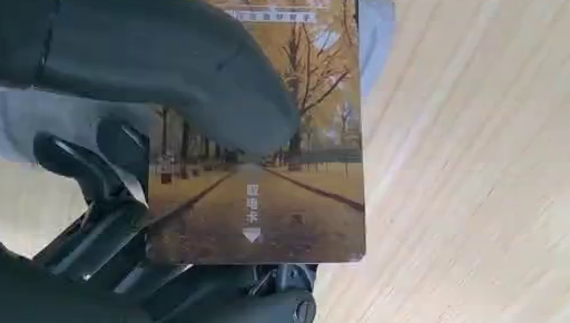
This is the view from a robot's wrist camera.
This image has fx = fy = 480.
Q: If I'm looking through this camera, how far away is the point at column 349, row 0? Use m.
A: about 0.129 m
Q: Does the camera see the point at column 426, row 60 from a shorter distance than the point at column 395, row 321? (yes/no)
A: yes
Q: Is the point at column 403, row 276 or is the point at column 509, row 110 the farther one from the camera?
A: the point at column 403, row 276
